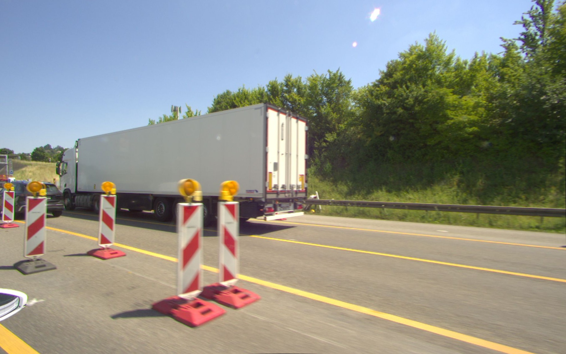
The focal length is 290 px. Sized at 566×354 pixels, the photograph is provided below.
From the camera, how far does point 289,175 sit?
9178mm

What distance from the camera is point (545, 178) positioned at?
14116 millimetres

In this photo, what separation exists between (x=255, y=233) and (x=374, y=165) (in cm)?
1426

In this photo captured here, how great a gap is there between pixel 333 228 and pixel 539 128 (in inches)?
534

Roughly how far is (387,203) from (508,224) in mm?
4625

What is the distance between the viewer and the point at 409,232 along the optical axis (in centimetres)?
972

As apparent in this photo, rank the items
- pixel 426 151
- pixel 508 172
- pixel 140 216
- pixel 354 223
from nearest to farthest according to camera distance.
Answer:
pixel 354 223 < pixel 140 216 < pixel 508 172 < pixel 426 151

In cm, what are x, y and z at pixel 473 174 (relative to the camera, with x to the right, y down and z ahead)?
(1096, -43, 1664)

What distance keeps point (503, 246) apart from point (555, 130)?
38.6 feet

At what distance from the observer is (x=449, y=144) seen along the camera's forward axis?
710 inches

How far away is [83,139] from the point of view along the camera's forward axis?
16710 millimetres

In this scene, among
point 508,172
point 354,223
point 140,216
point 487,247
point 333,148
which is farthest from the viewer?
point 333,148

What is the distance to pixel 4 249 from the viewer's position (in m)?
6.70

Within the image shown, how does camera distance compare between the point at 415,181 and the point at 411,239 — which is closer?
the point at 411,239

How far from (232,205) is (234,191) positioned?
587cm

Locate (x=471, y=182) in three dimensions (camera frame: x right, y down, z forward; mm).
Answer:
(10370, -7, 15970)

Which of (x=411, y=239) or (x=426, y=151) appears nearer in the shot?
(x=411, y=239)

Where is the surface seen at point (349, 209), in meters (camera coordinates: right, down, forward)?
(3.47, 1.34, 15.21)

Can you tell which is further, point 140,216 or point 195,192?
point 140,216

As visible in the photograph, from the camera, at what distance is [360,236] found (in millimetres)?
8889

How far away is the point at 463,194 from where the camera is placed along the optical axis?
1534 cm

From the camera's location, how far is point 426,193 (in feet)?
54.0

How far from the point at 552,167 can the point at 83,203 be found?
25.2 meters
